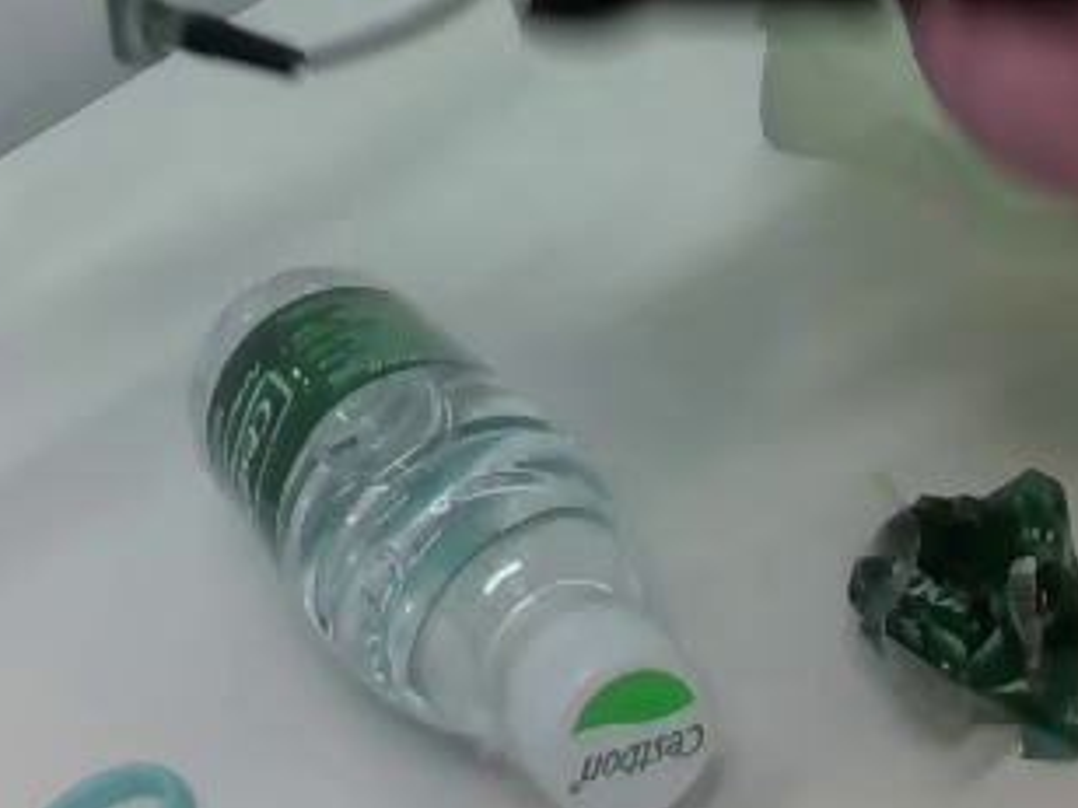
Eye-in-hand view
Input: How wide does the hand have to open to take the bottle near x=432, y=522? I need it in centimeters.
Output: 5.7 centimeters
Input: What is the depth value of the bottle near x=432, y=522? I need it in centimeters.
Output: 37.0 centimeters
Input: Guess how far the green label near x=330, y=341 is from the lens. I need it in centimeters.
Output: 43.2 centimeters
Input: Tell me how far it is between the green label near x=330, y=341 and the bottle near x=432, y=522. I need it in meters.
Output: 0.071 meters
